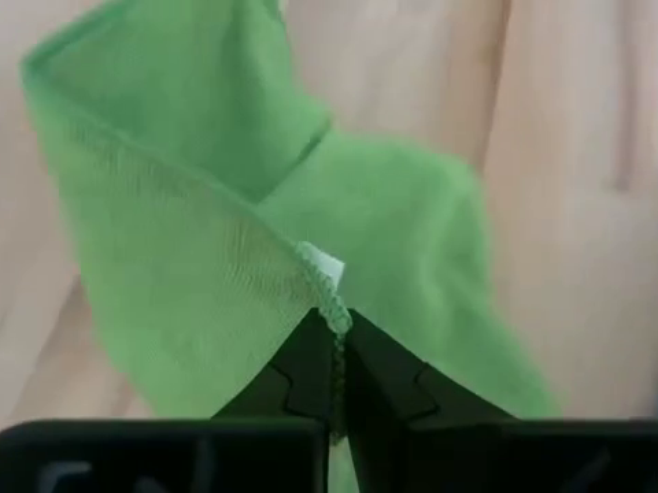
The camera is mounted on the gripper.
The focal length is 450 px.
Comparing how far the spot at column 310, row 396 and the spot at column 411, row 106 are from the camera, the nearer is the spot at column 310, row 396.
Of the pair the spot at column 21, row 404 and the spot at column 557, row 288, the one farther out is the spot at column 557, row 288.
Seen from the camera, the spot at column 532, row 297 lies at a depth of 22 cm.
